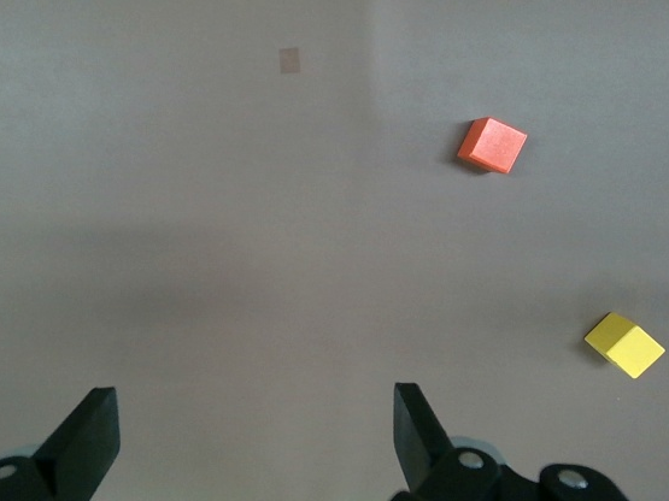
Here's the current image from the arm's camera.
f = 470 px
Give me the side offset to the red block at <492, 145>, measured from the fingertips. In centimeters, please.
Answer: Right: 23.7 cm
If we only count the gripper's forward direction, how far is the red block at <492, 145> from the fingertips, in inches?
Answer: About 14.4 in
